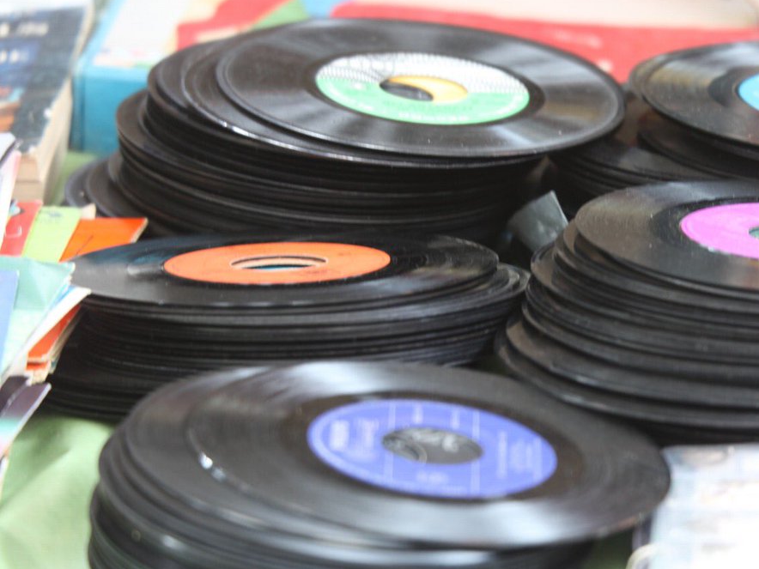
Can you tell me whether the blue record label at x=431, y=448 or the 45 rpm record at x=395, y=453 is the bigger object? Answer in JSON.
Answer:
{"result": "45 rpm record"}
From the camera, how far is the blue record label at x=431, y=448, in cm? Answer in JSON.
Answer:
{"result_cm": 61.8}
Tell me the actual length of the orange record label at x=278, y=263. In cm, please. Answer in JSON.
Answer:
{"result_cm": 8.7}
